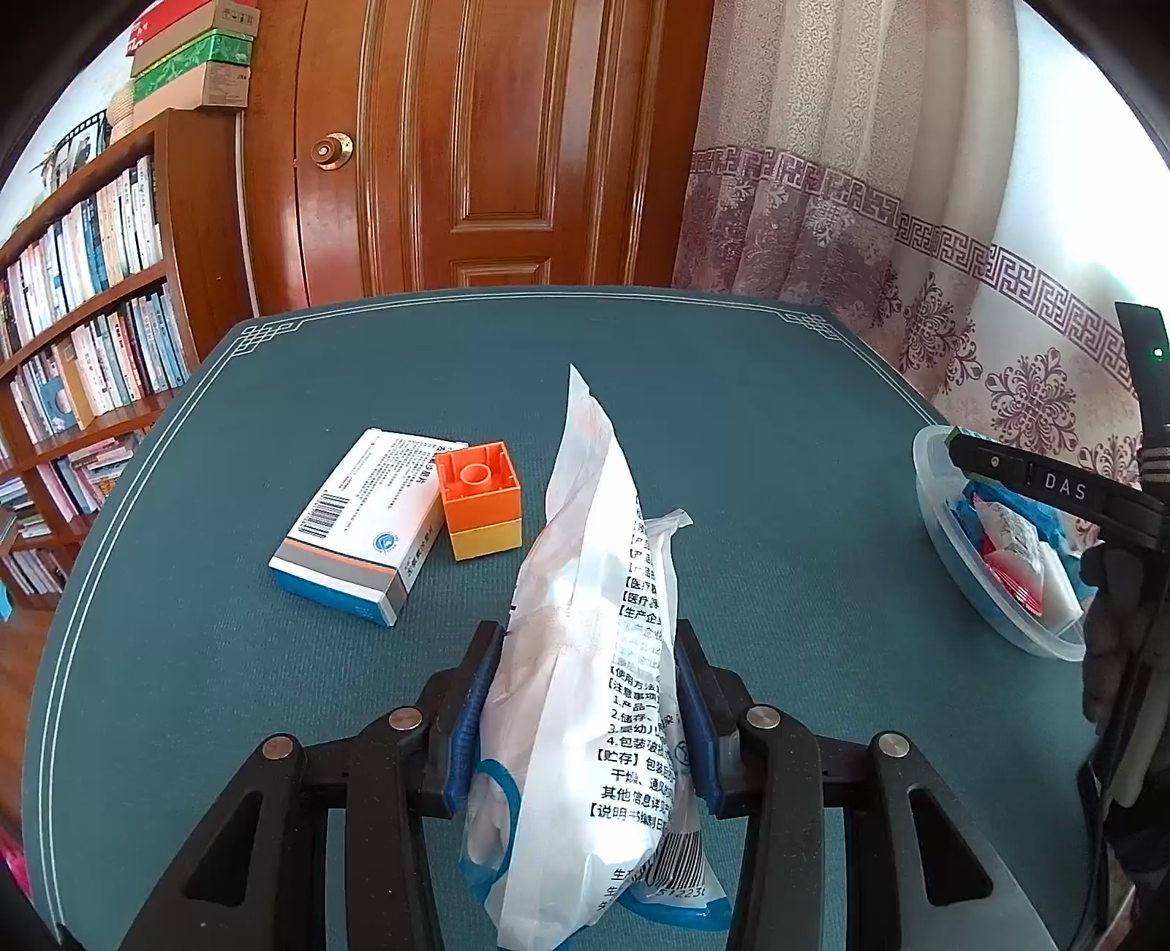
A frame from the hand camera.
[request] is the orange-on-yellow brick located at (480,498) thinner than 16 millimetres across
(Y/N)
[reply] N
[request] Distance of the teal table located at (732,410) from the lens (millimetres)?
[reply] 314 millimetres
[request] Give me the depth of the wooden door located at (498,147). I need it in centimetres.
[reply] 57.8 centimetres
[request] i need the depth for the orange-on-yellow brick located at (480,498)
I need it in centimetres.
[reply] 17.4 centimetres
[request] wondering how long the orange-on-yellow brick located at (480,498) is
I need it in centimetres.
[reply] 4.9 centimetres
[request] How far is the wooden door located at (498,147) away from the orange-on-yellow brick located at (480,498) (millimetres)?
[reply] 757 millimetres
